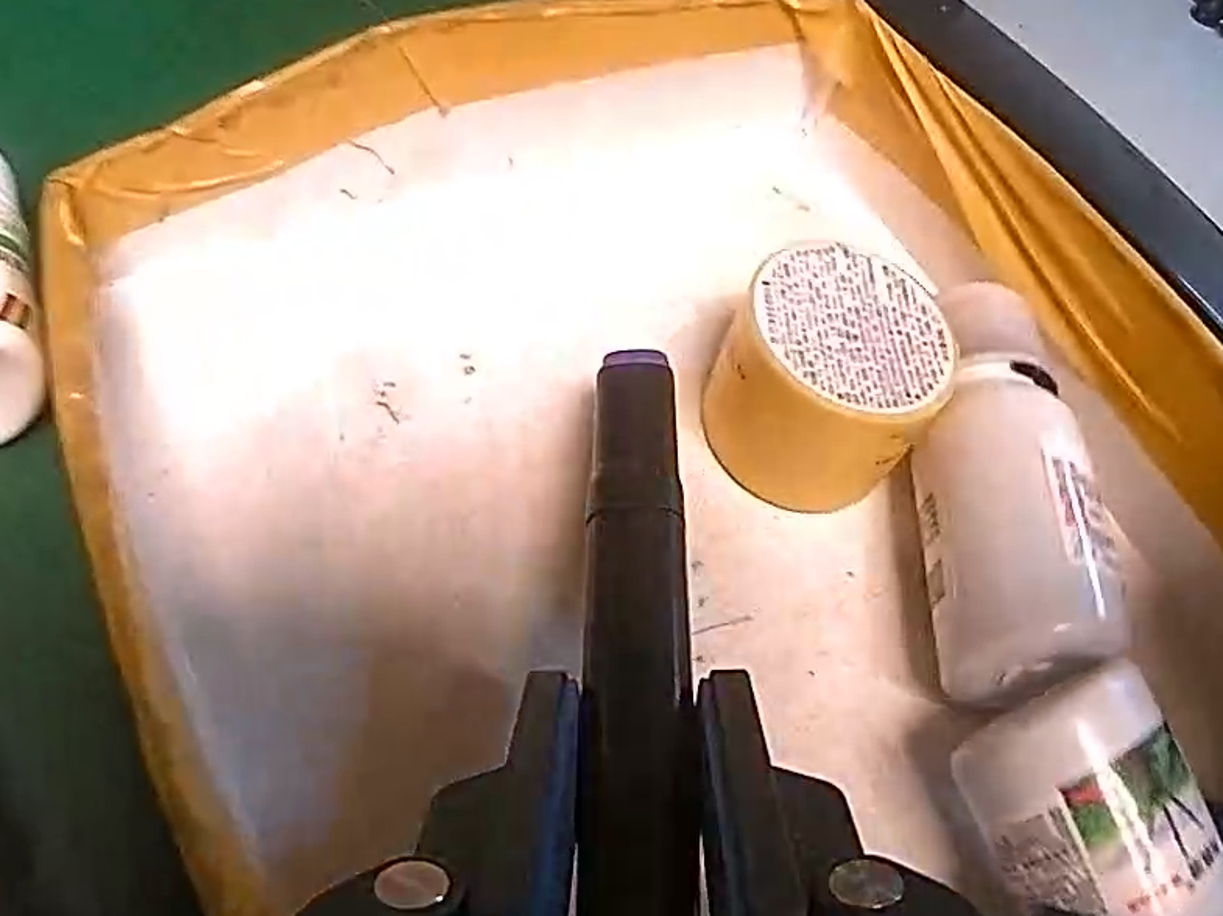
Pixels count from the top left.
- Which way should a virtual pan shift the view, left or right, so that the tape roll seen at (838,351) drifts toward the centre?
- Right.
- Would nudging the camera rightward bring the tape roll closer to the middle of the view?
- Yes.
